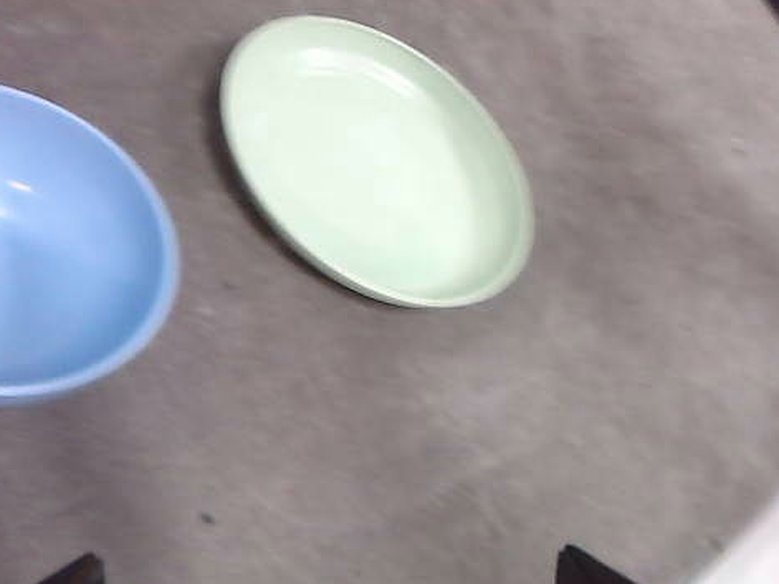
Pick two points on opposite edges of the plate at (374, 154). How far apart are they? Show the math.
Actual span ≈ 20.6 cm
Opposite edges: (245, 35), (500, 290)
Span in pixels = sqrt((500 - 245)^2 + (290 - 35)^2) = 361 px
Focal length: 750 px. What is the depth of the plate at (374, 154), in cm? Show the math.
Depth = focal length * actual span / span in pixels = 750 * 20.6 / 361 = 42.8 cm
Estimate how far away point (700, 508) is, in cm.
46.9
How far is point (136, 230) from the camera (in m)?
0.34
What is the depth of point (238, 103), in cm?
41.2
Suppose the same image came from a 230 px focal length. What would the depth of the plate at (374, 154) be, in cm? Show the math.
Depth = focal length * actual span / span in pixels = 230 * 20.6 / 361 = 13.1 cm
